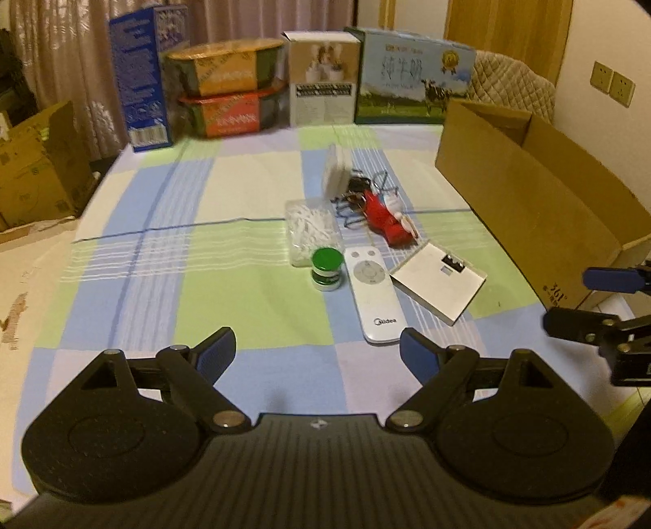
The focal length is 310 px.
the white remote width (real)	4 cm
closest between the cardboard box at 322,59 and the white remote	The white remote
